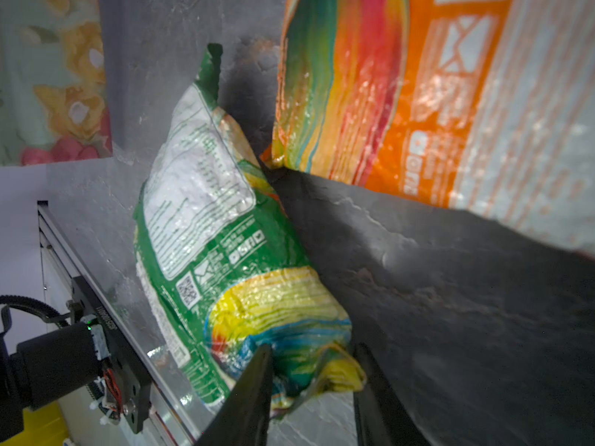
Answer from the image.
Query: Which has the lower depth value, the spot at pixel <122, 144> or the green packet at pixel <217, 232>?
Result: green packet at pixel <217, 232>
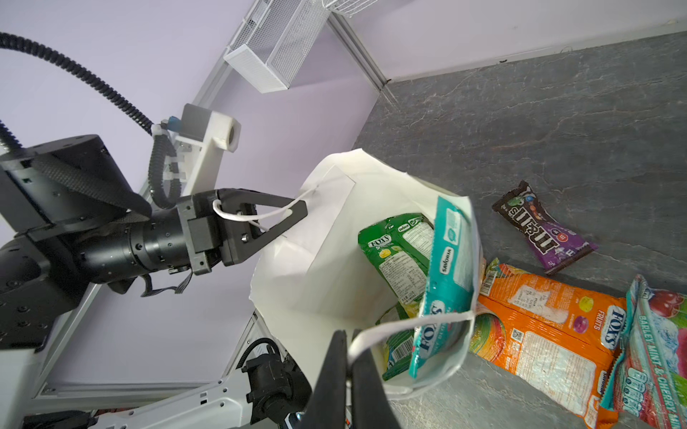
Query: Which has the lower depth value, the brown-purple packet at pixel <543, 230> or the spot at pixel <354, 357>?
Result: spot at pixel <354, 357>
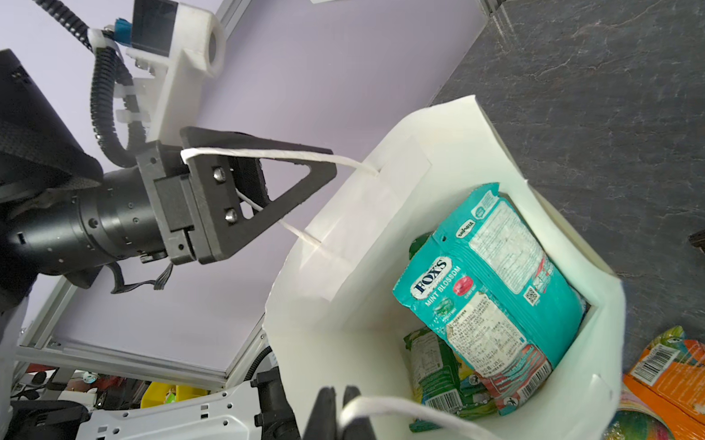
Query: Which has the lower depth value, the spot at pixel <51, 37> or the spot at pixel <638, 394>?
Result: spot at pixel <638, 394>
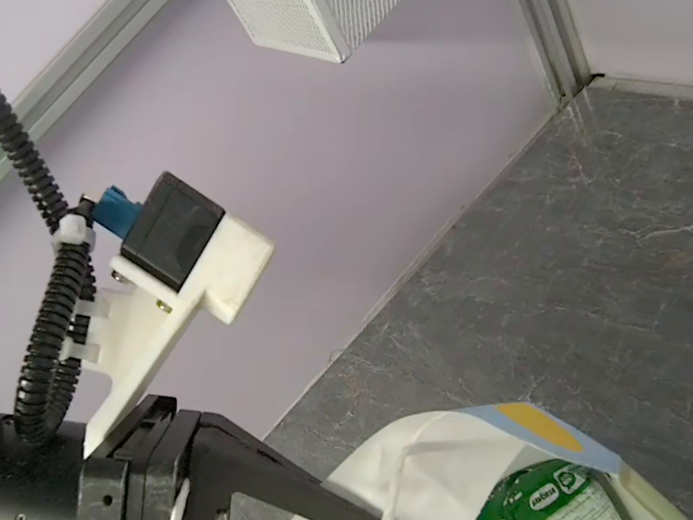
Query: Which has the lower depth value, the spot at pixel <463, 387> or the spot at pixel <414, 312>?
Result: spot at pixel <463, 387>
